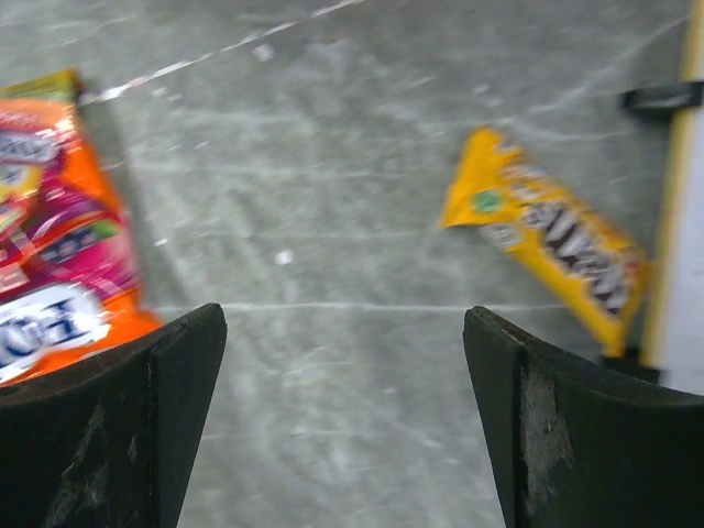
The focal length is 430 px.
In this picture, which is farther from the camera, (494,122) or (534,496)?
(494,122)

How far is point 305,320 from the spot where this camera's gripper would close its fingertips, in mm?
101

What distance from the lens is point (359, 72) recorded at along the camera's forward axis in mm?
238

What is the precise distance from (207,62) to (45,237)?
121 mm

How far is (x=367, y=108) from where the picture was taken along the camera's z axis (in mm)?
239

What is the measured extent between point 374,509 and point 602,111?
0.27 meters

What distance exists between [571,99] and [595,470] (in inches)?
9.13

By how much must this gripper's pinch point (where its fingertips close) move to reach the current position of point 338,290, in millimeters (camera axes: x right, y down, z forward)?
(-9, 0, 96)

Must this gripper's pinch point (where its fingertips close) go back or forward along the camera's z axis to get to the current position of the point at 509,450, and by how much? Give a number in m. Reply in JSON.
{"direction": "back", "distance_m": 0.042}

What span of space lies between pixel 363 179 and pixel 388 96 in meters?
0.05

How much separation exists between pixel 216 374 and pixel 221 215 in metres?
0.12

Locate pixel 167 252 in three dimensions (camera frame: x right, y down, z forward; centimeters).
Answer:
(-10.6, -0.5, 23.8)

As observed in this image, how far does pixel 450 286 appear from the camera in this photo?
0.25m

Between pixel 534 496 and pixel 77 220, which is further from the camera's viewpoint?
pixel 77 220

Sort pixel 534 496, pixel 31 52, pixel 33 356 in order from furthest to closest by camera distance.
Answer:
pixel 31 52, pixel 33 356, pixel 534 496

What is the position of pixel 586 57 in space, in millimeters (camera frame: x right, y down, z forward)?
(130, -116, 245)

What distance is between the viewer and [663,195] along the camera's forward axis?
25.3 cm

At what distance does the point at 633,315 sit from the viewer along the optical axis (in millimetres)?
255

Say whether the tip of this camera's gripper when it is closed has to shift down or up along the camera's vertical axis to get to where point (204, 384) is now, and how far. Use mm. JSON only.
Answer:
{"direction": "down", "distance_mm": 20}

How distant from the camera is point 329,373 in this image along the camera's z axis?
24.8 centimetres

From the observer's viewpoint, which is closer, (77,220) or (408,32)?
(77,220)

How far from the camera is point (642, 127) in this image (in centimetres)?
25.0

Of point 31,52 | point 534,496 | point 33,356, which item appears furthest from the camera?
point 31,52

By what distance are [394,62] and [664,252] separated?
0.18 metres

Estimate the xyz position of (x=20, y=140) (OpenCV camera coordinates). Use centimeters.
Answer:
(-15.9, -5.6, 20.0)

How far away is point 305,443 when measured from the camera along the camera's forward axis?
25.0cm

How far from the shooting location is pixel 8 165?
199mm
